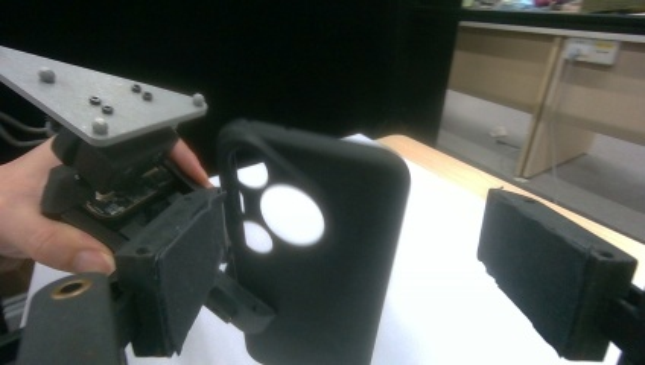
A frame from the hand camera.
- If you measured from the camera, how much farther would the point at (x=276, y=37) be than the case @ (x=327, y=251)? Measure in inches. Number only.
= 43.2
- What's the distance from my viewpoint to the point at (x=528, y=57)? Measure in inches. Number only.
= 57.7
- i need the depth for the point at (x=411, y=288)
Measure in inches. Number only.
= 12.2
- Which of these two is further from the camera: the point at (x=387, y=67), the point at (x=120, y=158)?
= point at (x=387, y=67)
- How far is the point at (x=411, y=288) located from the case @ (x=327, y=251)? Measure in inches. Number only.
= 8.2
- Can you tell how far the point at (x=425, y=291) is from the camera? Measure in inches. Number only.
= 12.0
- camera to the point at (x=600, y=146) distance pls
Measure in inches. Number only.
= 72.4
